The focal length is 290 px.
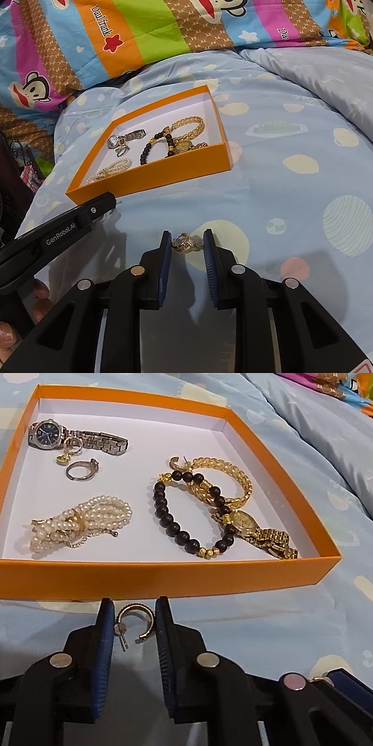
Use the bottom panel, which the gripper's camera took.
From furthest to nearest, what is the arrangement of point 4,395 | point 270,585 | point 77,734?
point 4,395
point 270,585
point 77,734

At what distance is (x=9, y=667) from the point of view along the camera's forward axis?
3.86 inches

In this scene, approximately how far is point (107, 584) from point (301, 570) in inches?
4.51

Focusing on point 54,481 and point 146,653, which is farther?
point 54,481

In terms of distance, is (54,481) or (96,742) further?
(54,481)

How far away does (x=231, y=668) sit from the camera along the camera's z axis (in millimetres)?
78

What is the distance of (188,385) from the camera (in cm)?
33.3

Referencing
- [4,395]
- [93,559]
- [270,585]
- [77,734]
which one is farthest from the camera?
[4,395]

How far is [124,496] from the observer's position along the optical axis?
0.605 ft

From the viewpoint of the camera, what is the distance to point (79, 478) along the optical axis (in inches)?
7.06

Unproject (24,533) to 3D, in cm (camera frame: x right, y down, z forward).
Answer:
(-8.9, -1.3, 14.0)

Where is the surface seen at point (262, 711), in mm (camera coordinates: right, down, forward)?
(23, 42, 71)

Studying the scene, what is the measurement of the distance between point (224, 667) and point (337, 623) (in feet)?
0.450

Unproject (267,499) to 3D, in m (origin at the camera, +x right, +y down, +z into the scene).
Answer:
(0.072, -0.050, 0.239)

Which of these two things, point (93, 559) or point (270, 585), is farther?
point (270, 585)

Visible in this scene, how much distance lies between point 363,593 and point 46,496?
0.254 meters

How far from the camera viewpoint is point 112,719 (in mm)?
103

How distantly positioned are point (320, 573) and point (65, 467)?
194 mm

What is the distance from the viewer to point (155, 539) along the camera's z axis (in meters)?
0.171

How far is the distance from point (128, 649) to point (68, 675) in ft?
0.173

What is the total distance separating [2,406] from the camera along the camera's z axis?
0.681ft

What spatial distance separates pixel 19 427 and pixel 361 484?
379 millimetres

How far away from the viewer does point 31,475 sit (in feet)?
0.550
